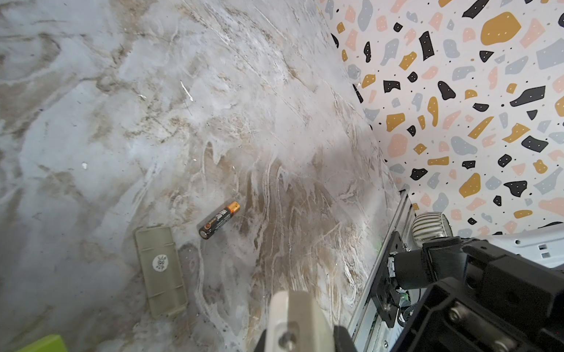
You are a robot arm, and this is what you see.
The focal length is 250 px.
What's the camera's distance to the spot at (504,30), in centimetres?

It's roughly 51.7 centimetres from the lens.

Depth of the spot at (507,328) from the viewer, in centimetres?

9.5 centimetres, roughly.

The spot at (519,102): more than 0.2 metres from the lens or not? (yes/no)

yes

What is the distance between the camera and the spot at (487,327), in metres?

0.098 metres.

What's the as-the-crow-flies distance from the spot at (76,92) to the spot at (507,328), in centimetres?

About 27.4 centimetres apart.

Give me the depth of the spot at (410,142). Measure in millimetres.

656 millimetres from the camera.

